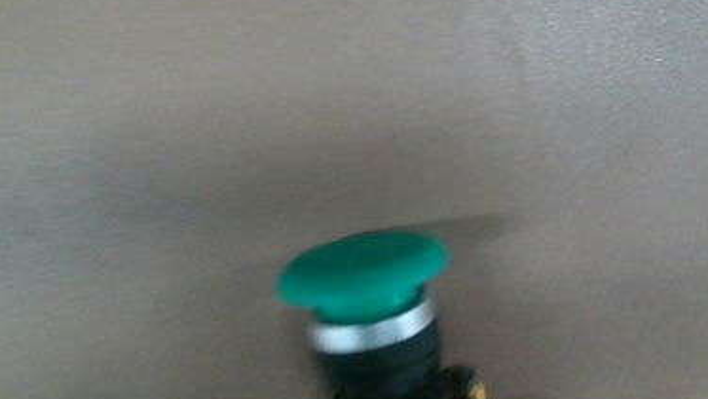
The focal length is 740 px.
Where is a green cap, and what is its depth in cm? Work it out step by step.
Pixel: (367, 276)
Edges: (288, 302), (447, 252)
Size in pixels = √((447 − 288)² + (302 − 252)²) = 167 px
Physical size ≈ 3.8 cm
Distance = focal length × physical size / size in pixels = 740 × 3.8 / 167 = 16.8 cm
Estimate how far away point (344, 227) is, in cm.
18.8
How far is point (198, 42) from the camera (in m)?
0.182
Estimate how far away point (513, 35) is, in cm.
18.0
